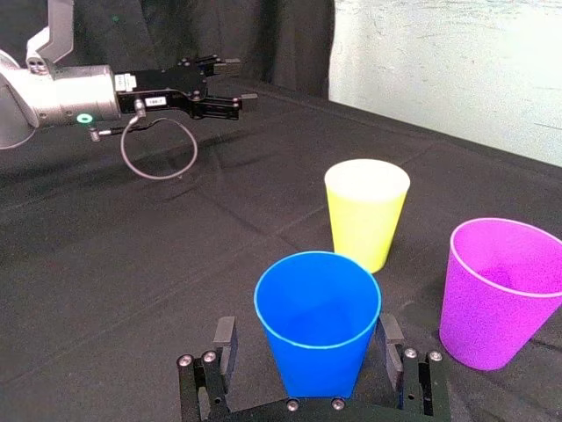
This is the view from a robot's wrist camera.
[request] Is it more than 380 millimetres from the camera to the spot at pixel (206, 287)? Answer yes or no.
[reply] no
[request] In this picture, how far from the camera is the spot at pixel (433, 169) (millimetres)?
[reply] 436 millimetres or so.
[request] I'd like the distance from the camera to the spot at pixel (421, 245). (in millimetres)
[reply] I'd estimate 321 millimetres.
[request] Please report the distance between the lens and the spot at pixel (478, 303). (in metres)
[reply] The spot at pixel (478, 303) sits about 0.185 metres away.
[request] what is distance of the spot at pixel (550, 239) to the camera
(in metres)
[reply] 0.198 metres from the camera.
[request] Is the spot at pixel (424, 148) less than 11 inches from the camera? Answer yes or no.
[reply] no
